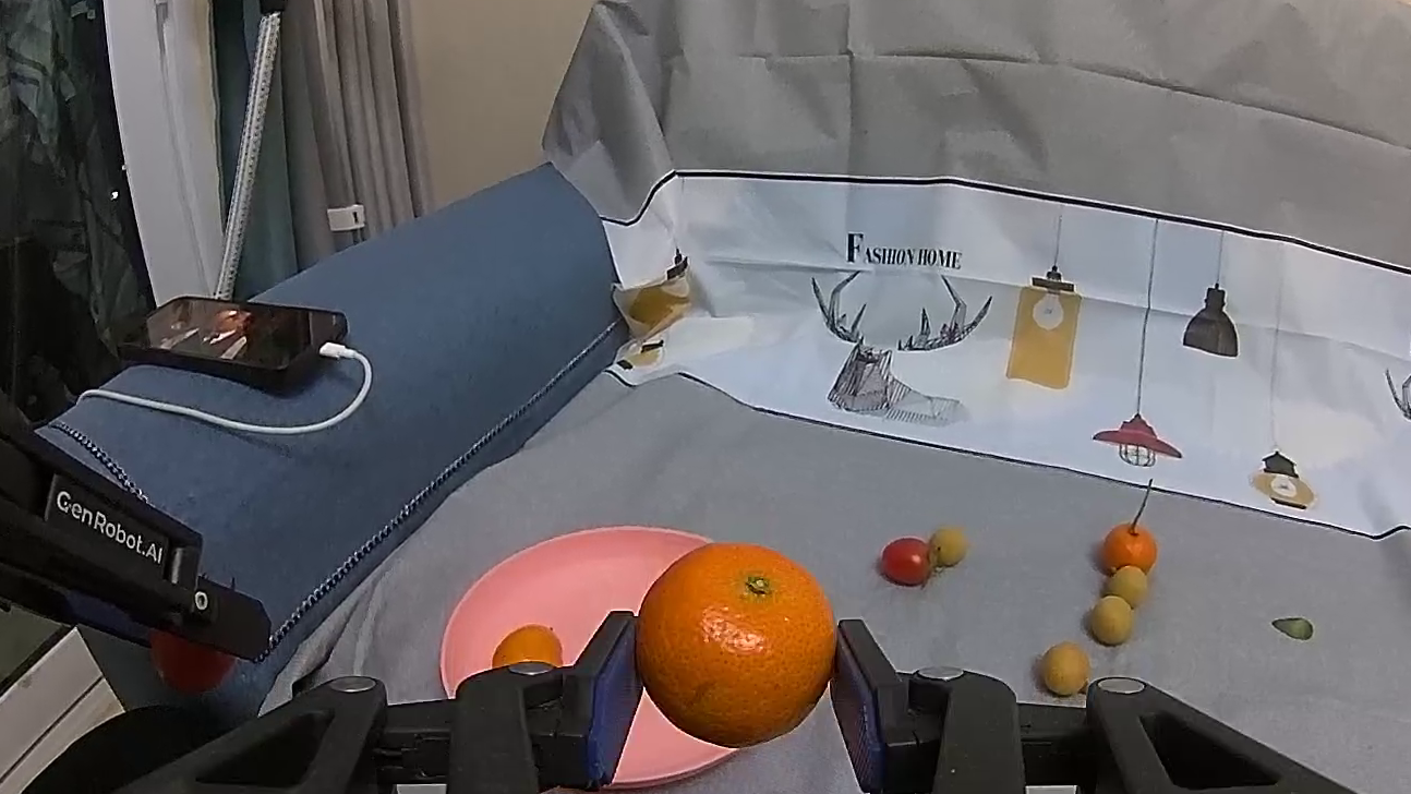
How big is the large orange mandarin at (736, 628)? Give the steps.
Real size ≈ 3.4 cm
Opposite edges: (736, 543), (736, 748)
Size in the image = 748 - 543 = 205 px
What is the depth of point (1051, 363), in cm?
72.3
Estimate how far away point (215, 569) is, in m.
0.355
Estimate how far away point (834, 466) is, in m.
0.626
